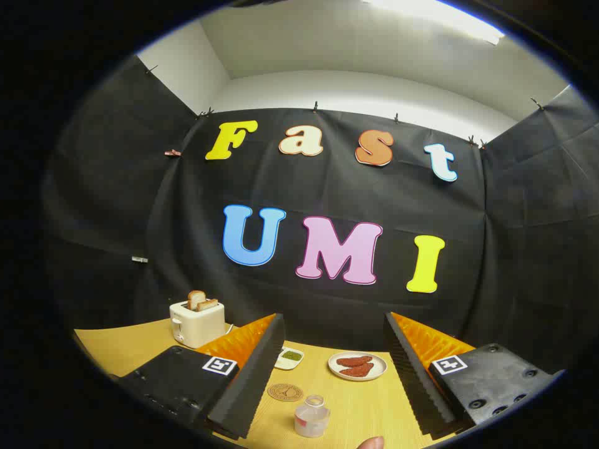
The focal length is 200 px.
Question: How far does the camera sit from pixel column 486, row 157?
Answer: 30.7 inches

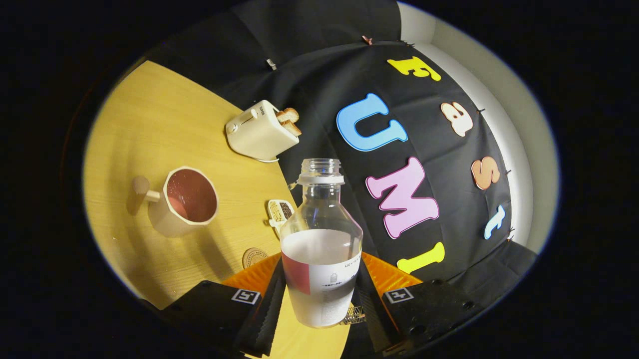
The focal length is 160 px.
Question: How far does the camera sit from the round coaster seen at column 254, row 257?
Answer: 11.3 inches

